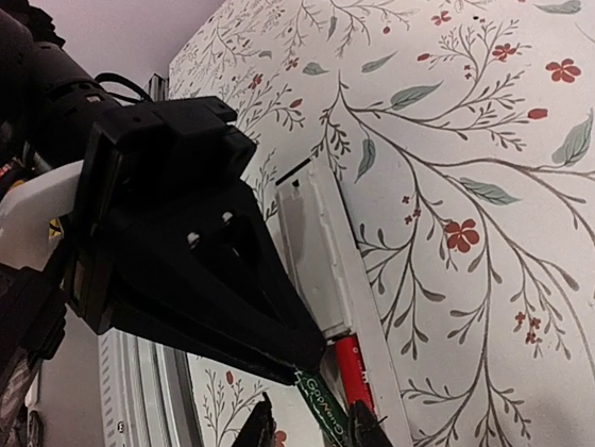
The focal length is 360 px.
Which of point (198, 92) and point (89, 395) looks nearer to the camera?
point (89, 395)

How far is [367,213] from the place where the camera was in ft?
0.578

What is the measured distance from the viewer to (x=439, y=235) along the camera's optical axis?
146mm

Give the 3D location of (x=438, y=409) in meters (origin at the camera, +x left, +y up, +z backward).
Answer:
(-0.053, -0.070, -0.117)

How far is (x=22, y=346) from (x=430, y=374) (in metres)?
0.135

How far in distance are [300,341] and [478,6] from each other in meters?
0.212

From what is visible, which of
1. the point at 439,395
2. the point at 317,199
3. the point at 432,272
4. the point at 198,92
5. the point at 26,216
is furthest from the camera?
the point at 198,92

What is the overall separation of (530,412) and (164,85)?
0.622 m

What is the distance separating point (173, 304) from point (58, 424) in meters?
0.448

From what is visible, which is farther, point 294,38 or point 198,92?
point 198,92

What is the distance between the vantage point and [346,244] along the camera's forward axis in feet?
0.533

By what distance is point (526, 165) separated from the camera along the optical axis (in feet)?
0.424

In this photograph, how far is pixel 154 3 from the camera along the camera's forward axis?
543 millimetres

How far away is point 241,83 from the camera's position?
0.335 meters

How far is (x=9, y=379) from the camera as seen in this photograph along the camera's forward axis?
6.4 cm

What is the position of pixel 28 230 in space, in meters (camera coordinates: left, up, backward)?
(0.083, -0.002, -0.090)

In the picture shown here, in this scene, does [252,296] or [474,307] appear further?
[252,296]

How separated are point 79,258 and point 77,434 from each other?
1.118 feet

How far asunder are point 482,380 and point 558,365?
2.8 cm

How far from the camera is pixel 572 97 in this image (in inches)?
4.80

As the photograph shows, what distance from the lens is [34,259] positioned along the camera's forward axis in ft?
0.324

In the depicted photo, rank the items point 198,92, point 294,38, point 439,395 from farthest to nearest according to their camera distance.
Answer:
1. point 198,92
2. point 294,38
3. point 439,395

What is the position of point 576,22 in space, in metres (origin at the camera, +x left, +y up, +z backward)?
(-0.142, 0.104, -0.128)
